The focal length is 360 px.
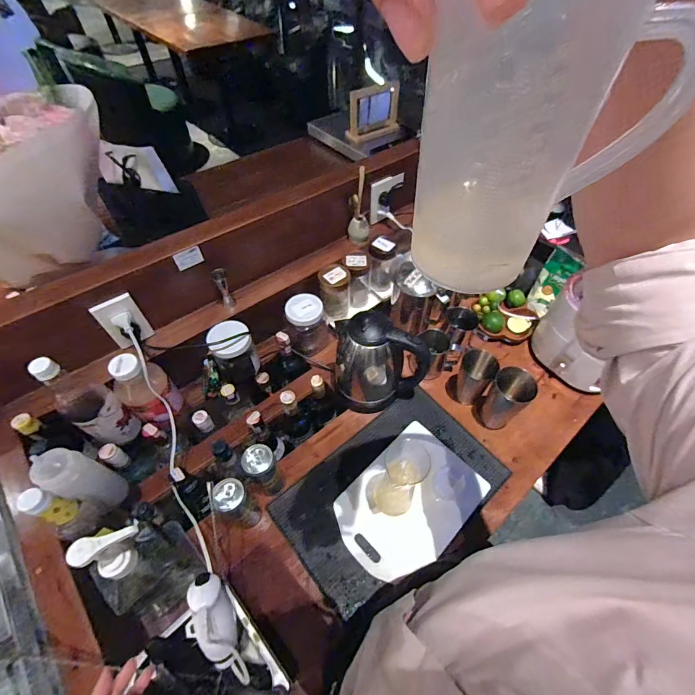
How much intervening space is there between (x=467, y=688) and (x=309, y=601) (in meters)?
0.505

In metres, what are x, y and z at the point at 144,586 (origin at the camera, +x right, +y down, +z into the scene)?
(-0.301, 0.361, 0.563)

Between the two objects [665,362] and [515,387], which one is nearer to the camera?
[665,362]

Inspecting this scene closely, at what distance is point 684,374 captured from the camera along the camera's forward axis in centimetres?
19.9

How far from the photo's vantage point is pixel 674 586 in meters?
0.174

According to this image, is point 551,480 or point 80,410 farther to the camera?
point 551,480

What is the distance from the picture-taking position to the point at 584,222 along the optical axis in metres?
0.260

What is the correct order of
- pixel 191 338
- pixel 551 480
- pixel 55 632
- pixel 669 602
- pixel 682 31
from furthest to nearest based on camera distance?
1. pixel 551 480
2. pixel 191 338
3. pixel 55 632
4. pixel 669 602
5. pixel 682 31

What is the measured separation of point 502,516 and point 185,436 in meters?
0.705

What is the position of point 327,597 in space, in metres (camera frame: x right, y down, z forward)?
(-0.032, 0.445, 0.641)

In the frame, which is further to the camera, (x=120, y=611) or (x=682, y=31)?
(x=120, y=611)

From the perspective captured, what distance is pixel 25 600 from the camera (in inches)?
20.85

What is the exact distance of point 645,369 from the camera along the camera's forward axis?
0.724 ft

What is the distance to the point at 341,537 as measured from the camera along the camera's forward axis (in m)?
0.677

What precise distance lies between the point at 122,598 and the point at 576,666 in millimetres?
589

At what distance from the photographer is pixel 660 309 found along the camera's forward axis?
0.704ft

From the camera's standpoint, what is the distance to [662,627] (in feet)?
0.557

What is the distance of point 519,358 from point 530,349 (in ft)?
0.111

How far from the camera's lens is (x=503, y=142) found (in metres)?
0.087

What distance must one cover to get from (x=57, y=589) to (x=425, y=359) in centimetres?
67.6

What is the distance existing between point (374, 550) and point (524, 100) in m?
0.727

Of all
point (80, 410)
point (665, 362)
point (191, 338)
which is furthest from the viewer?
point (191, 338)

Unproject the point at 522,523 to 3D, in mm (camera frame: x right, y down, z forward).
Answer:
(644, 647, 1267)
